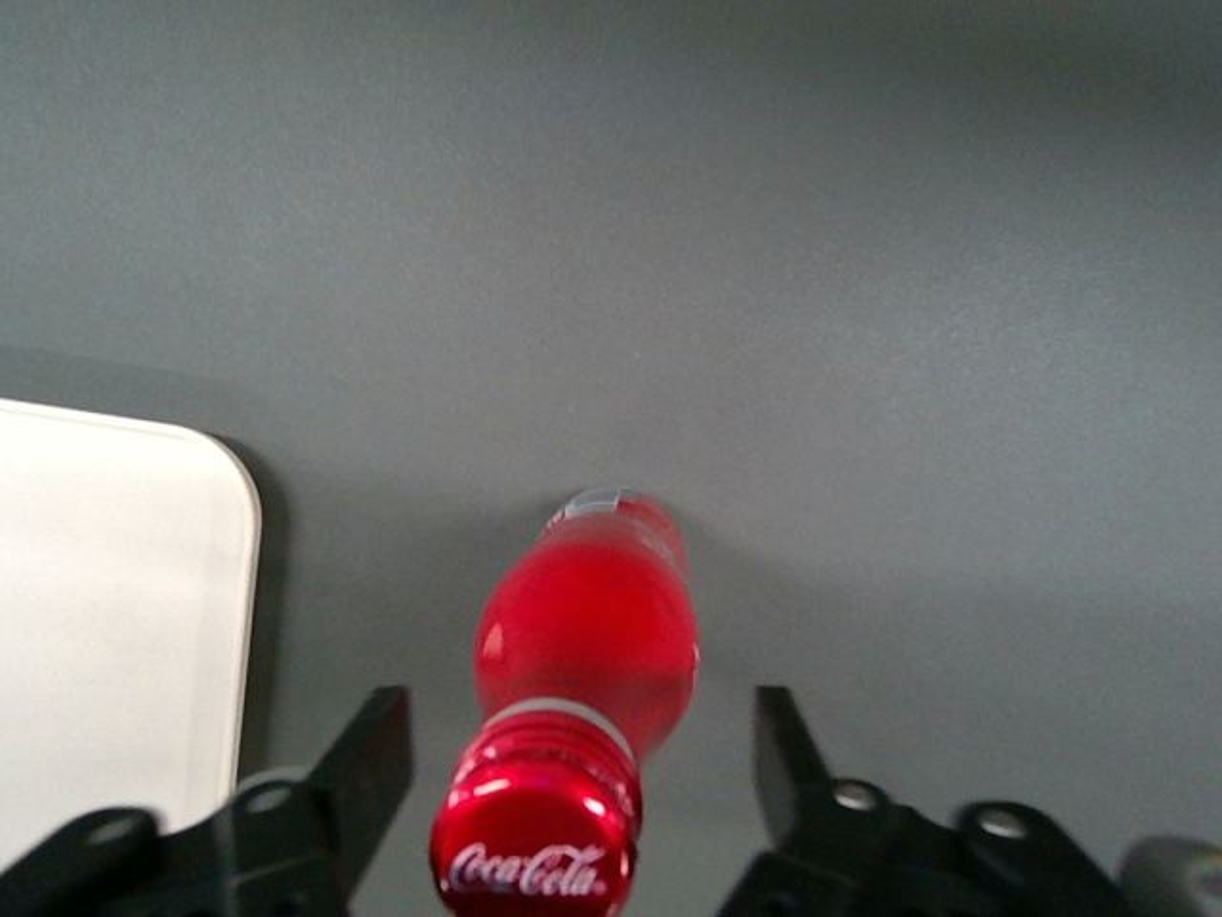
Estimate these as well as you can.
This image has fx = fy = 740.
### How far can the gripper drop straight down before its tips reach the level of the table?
13.0 cm

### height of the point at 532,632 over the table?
13.4 cm

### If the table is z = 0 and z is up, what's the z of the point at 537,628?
13.3 cm

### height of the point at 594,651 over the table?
14.0 cm

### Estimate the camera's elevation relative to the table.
27.9 cm

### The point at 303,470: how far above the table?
0.0 cm

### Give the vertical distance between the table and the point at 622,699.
14.7 cm

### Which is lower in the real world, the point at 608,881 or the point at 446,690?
the point at 446,690

